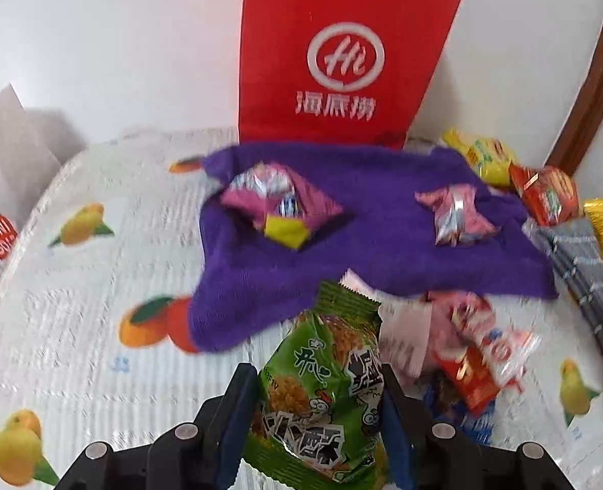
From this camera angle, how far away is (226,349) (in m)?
0.207

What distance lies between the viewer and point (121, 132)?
43.4cm

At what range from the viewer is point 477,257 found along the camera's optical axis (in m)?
0.299

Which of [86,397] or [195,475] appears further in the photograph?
[86,397]

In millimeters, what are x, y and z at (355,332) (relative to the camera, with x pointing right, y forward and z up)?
(20, 110, -32)

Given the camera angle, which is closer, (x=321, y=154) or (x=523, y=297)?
(x=523, y=297)

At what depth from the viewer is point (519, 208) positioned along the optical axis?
1.063 ft

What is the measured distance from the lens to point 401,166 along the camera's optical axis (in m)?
0.391

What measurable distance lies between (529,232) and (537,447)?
0.424m

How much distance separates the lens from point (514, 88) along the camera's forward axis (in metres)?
0.445

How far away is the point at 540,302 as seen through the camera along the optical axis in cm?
27.2

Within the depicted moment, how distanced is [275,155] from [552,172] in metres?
0.471

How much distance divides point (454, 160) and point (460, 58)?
204mm

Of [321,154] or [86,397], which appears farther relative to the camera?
[321,154]

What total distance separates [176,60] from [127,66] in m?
0.079

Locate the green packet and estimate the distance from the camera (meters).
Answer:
(324, 397), 0.093 meters

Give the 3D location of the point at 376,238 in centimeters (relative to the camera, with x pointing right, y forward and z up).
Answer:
(7.3, 30.2, 0.8)

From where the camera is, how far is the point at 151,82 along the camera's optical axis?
1.279 ft

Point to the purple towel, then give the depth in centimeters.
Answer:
(369, 243), 29.6 centimeters
